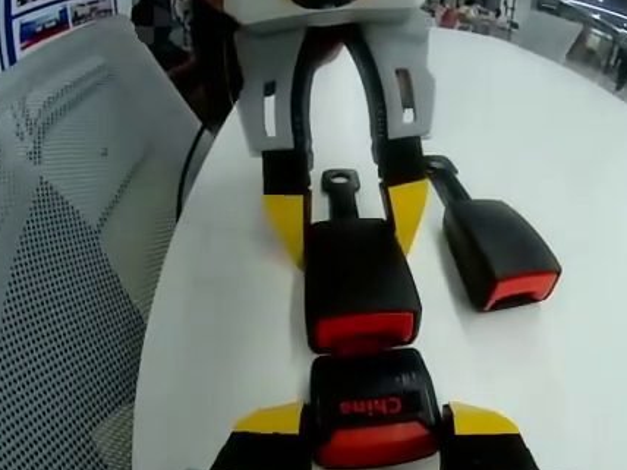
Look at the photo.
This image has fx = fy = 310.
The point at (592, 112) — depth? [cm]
38.1 cm.
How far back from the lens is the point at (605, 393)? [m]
0.099 m.
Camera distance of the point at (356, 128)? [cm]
31.4 cm.
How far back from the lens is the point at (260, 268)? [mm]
192 mm.
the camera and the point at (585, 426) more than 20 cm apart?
Nope.
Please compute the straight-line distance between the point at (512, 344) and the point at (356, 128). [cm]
25.5 cm.
